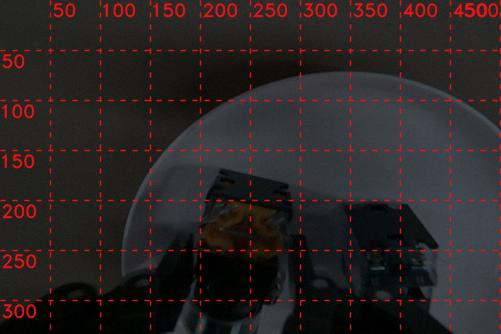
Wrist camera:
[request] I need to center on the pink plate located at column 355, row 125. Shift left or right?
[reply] To bring the tool in line with the pink plate located at column 355, row 125, nudge it right.
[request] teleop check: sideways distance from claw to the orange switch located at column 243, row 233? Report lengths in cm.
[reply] In the left-right direction, the orange switch located at column 243, row 233 is displaced from the claw by 0.2 centimeters right.
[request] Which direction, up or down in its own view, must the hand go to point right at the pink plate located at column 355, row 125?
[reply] For pointing at the pink plate located at column 355, row 125, the required shift in the wrist image is up.
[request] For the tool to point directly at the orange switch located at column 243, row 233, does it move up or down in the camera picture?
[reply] Seen from the hand camera, aiming at the orange switch located at column 243, row 233 calls for a shift up.
